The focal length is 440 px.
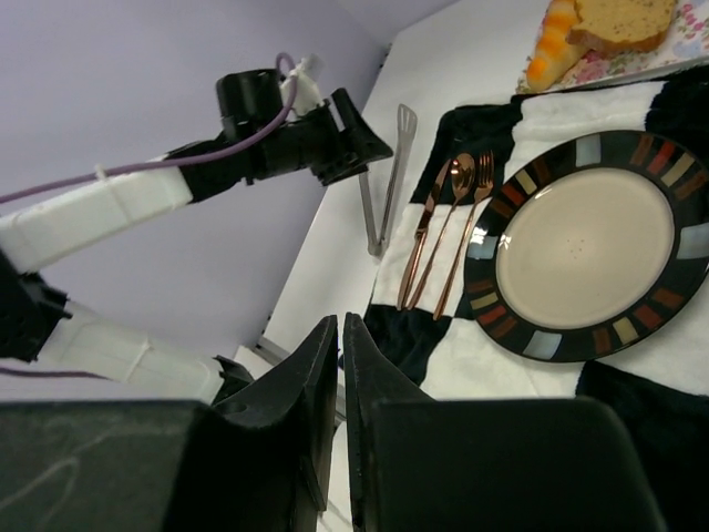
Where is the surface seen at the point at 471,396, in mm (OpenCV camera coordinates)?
(110, 122, 420)

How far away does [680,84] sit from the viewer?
1.240 feet

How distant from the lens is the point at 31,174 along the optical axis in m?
0.665

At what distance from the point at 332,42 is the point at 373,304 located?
63.2 cm

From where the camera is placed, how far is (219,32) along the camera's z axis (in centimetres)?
79.6

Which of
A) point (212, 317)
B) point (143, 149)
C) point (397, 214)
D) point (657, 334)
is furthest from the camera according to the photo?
point (212, 317)

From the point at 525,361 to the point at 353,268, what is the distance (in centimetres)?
34.6

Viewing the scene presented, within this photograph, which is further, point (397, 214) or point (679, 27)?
point (397, 214)

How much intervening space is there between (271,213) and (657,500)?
2.911 ft

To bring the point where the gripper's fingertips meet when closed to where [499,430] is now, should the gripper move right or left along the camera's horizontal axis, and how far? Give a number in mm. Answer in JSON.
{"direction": "right", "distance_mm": 16}

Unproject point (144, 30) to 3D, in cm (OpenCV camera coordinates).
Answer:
(-35.8, -40.3, 73.0)

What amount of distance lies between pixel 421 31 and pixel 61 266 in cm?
77.3

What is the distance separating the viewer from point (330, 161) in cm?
56.6

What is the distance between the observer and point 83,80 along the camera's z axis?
2.265 feet

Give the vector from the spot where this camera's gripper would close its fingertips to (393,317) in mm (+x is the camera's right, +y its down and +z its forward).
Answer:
(52, 42, 405)

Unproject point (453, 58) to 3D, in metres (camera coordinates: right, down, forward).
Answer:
(0.159, -0.347, 0.716)

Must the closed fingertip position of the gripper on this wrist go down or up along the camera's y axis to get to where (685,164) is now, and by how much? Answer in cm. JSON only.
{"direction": "up", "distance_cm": 10.0}

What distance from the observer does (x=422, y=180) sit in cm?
61.4

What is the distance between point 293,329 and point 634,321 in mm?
541

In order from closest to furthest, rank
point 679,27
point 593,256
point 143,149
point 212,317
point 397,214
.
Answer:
point 593,256 < point 679,27 < point 397,214 < point 143,149 < point 212,317

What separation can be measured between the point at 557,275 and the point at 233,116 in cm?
37.6

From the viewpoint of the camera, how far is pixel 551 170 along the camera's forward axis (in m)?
0.441

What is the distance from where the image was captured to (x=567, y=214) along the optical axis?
1.363 ft

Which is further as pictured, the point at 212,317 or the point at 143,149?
the point at 212,317

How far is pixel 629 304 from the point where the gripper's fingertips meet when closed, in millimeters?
287

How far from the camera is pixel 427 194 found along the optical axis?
596mm

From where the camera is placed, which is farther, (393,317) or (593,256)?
(393,317)
